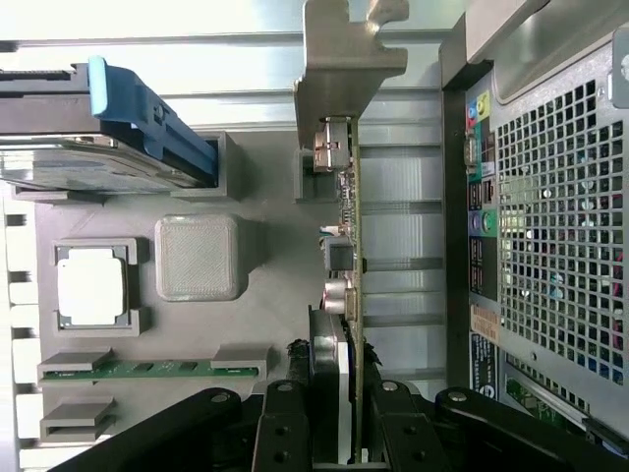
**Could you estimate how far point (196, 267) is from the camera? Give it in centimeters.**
13 centimeters

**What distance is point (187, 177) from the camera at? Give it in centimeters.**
19 centimeters

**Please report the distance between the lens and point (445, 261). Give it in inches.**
10 inches

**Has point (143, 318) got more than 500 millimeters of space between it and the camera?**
no

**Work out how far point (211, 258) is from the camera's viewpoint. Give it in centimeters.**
13 centimeters

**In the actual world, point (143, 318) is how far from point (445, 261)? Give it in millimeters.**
206 millimeters

